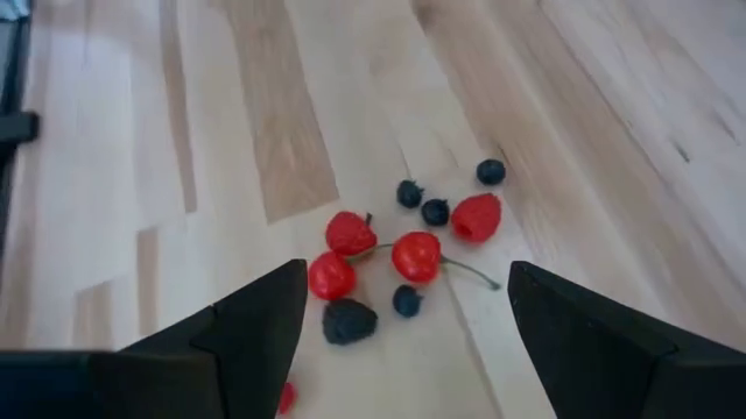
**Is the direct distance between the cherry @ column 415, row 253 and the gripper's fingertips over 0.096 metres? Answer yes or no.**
no

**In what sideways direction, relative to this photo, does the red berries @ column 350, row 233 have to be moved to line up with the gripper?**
right

